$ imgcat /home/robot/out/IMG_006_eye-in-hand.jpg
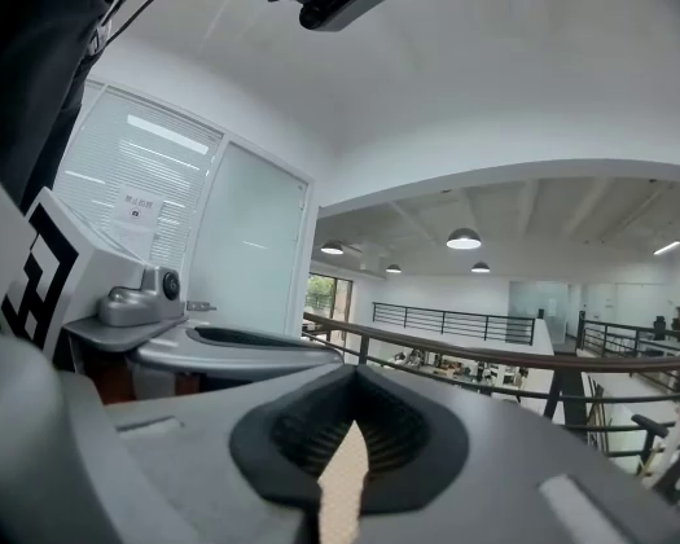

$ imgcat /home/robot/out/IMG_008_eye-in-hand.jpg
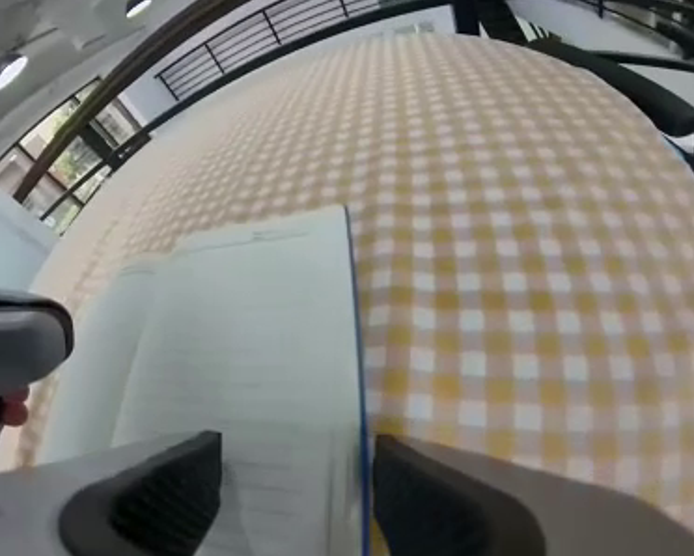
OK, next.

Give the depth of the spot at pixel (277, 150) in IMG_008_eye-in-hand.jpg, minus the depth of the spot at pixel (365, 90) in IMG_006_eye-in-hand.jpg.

-5.6 feet

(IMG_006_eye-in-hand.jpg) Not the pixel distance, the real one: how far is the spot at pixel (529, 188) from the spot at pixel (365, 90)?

Approx. 13.4 feet

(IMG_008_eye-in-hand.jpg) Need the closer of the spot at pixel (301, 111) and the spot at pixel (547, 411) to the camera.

The spot at pixel (547, 411)

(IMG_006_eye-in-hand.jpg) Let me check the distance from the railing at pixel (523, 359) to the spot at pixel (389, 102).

Approx. 9.3 feet

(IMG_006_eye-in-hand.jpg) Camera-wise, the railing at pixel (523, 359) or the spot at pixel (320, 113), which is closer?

The railing at pixel (523, 359)

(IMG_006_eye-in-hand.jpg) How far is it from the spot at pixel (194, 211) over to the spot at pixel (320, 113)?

Approx. 6.5 feet

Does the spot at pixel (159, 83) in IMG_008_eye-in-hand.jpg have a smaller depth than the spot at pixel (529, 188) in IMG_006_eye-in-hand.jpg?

No

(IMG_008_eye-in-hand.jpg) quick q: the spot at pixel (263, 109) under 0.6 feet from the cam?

No

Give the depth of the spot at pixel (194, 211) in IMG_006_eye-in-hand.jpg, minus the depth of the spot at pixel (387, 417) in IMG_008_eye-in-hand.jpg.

3.9 feet

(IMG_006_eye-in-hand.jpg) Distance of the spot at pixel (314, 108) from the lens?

Approx. 6.7 feet

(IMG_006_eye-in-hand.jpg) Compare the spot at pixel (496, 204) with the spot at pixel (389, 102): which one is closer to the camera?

The spot at pixel (389, 102)

